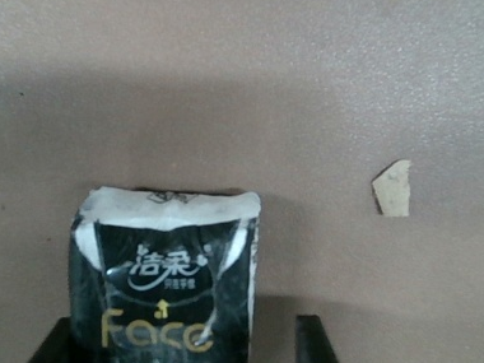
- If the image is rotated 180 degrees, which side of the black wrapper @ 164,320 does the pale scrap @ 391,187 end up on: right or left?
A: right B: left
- B
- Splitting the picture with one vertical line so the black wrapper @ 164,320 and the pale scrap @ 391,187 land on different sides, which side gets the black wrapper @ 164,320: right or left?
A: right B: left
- B
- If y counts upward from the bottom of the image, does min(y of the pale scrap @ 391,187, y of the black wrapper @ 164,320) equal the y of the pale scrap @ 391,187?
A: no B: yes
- A
